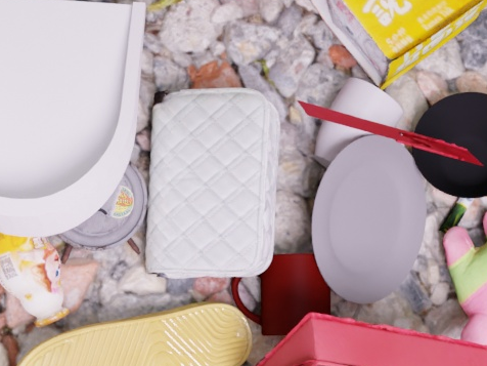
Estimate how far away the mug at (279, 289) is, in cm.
98.7
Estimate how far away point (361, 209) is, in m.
0.992
